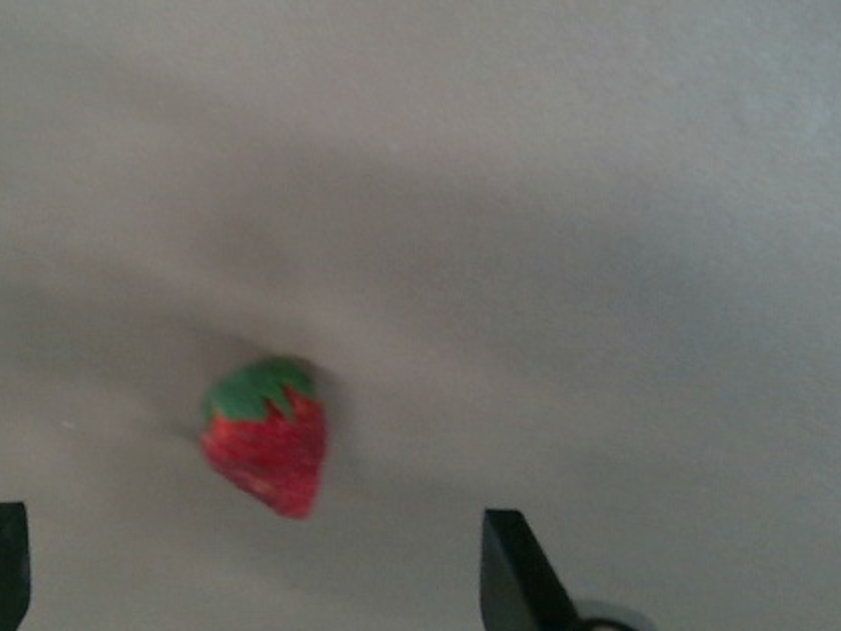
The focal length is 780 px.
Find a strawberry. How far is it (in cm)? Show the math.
Position in the image: (265, 419)
Edge pixels: (264, 359), (264, 503)
Size in pixels = 503 − 359 = 144 px
Real size ≈ 3.5 cm
Distance = focal length × real size / size in pixels = 780 × 3.5 / 144 = 19.0 cm
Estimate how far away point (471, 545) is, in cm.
22.1
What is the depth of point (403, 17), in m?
0.18
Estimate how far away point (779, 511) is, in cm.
21.7
